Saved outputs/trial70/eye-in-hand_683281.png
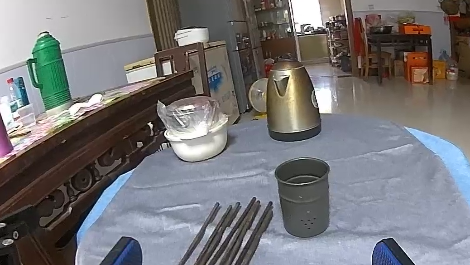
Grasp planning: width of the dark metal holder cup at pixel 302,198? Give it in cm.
7.5 cm
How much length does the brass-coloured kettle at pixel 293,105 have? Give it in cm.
24.2 cm
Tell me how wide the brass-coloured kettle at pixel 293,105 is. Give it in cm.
13.6 cm
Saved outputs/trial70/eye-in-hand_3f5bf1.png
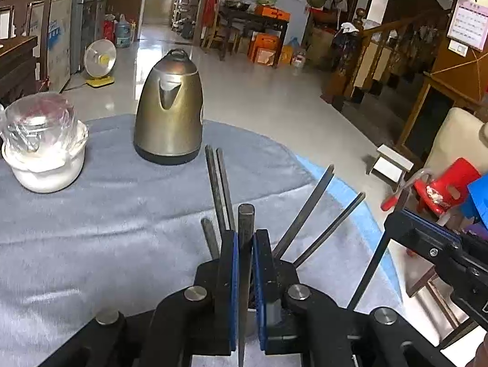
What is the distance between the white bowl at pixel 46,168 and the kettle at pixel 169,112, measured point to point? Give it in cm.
25.9 cm
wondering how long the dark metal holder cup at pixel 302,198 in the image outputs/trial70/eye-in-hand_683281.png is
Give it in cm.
12.6 cm
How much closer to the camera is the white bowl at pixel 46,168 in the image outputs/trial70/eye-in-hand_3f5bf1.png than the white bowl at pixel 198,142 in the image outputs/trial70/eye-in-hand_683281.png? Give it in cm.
32.5 cm
